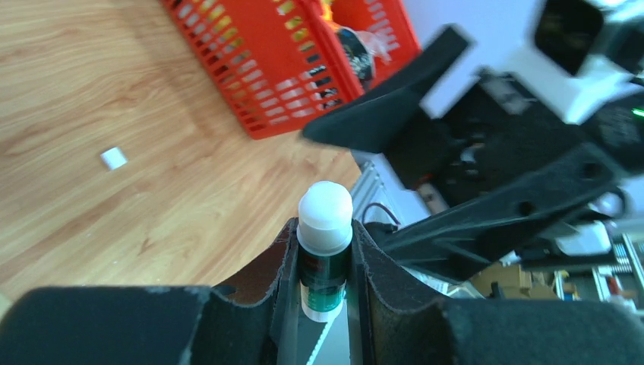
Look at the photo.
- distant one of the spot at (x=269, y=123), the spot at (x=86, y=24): spot at (x=269, y=123)
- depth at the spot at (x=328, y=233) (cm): 10
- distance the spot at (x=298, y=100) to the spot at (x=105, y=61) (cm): 25
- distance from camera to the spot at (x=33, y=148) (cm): 33
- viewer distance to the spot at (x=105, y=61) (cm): 40
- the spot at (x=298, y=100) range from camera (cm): 46
